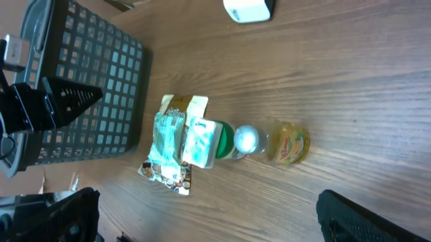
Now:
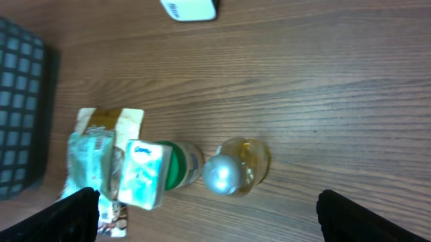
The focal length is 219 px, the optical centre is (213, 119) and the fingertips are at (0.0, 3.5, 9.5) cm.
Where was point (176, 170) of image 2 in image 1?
[225, 143]
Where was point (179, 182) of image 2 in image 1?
[227, 153]
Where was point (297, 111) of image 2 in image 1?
[338, 101]
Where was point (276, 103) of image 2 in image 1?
[319, 93]
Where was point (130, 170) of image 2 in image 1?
[191, 138]
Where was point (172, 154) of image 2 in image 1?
[222, 130]
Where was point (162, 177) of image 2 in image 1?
[214, 146]
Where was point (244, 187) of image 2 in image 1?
[269, 155]
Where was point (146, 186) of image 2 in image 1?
[201, 151]
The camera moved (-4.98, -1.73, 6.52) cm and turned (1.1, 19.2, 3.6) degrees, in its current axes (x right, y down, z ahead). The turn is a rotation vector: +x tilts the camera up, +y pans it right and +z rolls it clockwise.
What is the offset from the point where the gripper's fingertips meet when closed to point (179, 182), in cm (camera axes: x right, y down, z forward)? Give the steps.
Match in image 1: (227, 153)
Lens distortion: small
Corrected for the turn = (227, 153) rotated by (-1.1, -19.2, -3.6) degrees = (154, 160)
Shift in x = 154 - 179 = -25 px
Pixels from centre = 154 - 213 = -59 px
Depth = (focal length · move right - pixels from centre · move ahead) / shift = (219 · (-4.98) - (-59) · 6.52) / (-25) = (-1090.62 - (-384.68)) / (-25) = -705.94 / (-25) = 28.2 cm
Right of the camera = (x - centre x) · depth / focal length = (179 - 213) · 28.2 / 219 = -4.4 cm
Down from the camera = (y - centre y) · depth / focal length = (182 - 119) · 28.2 / 219 = 8.1 cm
From the fingertips = (right, down, depth) - fingertips = (-4.4, 8.1, 28.2) - (0.0, 3.5, 9.5) = (-4.4, 4.6, 18.7) cm
If I closed now, would that point be between the fingertips? no
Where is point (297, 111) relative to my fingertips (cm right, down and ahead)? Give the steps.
Match in image 1: (338, 101)
Lens distortion: small
Corrected for the turn = (338, 101) rotated by (-1.1, -19.2, -3.6) degrees = (253, 102)
Shift in x = 253 - 297 = -44 px
Pixels from centre = 253 - 213 = 40 px
Depth = (focal length · move right - pixels from centre · move ahead) / shift = (219 · (-4.98) - 40 · 6.52) / (-44) = (-1090.62 - 260.8) / (-44) = -1351.42 / (-44) = 30.7 cm
Right of the camera = (x - centre x) · depth / focal length = (297 - 213) · 30.7 / 219 = 11.8 cm
Down from the camera = (y - centre y) · depth / focal length = (111 - 119) · 30.7 / 219 = -1.1 cm
From the fingertips = (right, down, depth) - fingertips = (11.8, -1.1, 30.7) - (0.0, 3.5, 9.5) = (11.8, -4.6, 21.2) cm
If I closed now, would that point be between the fingertips? no
